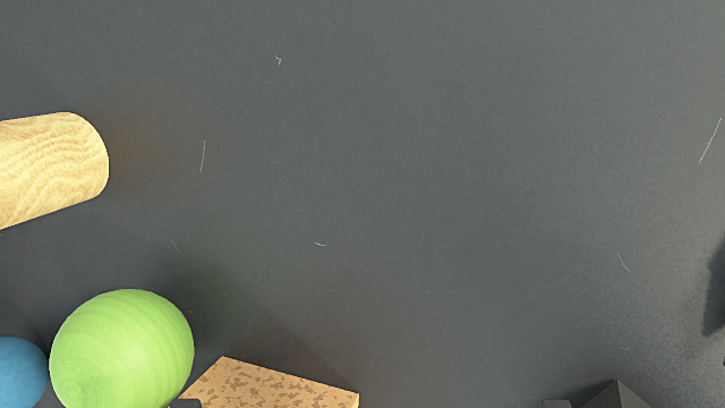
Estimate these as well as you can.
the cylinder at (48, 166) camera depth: 21.5 cm
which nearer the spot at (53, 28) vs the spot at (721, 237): the spot at (721, 237)
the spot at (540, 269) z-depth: 19.2 cm
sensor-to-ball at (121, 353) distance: 20.8 cm
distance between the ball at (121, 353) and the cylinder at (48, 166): 7.9 cm
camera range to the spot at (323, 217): 21.5 cm
